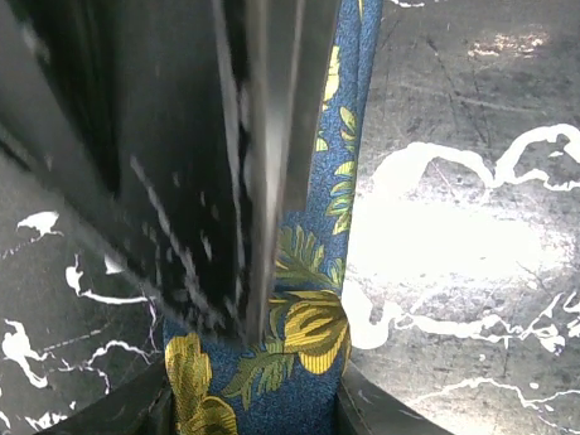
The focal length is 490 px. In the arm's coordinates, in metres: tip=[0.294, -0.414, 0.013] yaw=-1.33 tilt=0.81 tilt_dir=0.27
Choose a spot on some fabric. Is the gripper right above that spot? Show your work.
Fabric: at (254, 409)
Where the gripper would land: (261, 350)
Error right in the picture ≈ 0.000 m
Error up in the picture ≈ -0.002 m
Picture right, in the arm's axes = (cos(yaw), sin(yaw)) = (cos(-1.33), sin(-1.33)) = (0.238, -0.971)
Picture up, in the arm's axes = (-sin(yaw), cos(yaw)) = (0.971, 0.238)
Move = error right × picture right + error up × picture up = 0.000 × (0.238, -0.971) + (-0.002) × (0.971, 0.238) = (-0.002, 0.000) m
Target = tip + move = (0.294, -0.414) + (-0.002, 0.000) = (0.292, -0.414) m
Length of the move = √((-0.002)² + 0.000²) = 0.002 m
Lined up (within 0.02 m)? 0.002 < 0.02, so yes
